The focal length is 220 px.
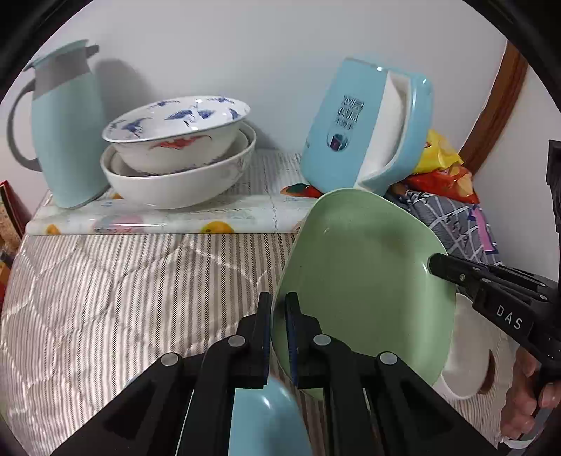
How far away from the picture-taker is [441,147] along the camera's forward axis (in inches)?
11.28

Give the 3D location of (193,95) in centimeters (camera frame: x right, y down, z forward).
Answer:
(-12.9, -22.8, 25.6)

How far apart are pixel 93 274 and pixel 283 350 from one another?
21.9 centimetres

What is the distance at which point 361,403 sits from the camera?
0.147 feet

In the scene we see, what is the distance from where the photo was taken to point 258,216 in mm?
229

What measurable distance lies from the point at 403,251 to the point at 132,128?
345mm

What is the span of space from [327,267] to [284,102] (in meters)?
0.288

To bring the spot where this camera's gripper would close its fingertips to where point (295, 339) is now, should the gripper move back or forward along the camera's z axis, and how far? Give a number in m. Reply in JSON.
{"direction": "back", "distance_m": 0.051}

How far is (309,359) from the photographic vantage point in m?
0.070

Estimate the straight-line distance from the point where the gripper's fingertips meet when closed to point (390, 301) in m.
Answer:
0.089

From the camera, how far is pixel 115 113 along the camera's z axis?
0.229m

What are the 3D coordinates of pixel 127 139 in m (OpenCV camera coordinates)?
(-0.193, -0.135, 0.203)

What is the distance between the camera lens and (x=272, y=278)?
0.217 metres

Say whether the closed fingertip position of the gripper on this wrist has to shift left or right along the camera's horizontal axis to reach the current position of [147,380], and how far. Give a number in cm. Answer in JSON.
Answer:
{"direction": "left", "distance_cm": 4.3}

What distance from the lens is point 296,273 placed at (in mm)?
137

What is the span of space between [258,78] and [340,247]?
282 mm

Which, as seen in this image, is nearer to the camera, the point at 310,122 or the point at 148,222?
the point at 148,222

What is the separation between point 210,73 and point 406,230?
326mm

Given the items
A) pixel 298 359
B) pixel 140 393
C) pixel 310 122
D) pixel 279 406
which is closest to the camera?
pixel 140 393

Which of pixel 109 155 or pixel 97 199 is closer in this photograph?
pixel 109 155

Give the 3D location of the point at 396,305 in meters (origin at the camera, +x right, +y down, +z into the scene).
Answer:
(0.092, 0.048, 0.144)

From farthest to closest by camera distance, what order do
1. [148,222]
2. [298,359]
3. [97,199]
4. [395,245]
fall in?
[97,199] > [148,222] > [395,245] > [298,359]

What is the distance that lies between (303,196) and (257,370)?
0.250m

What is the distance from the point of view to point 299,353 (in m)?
0.073

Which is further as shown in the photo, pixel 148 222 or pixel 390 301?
pixel 148 222

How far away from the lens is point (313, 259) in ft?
0.489

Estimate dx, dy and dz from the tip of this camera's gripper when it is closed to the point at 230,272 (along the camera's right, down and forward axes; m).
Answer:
(-0.046, -0.006, 0.081)
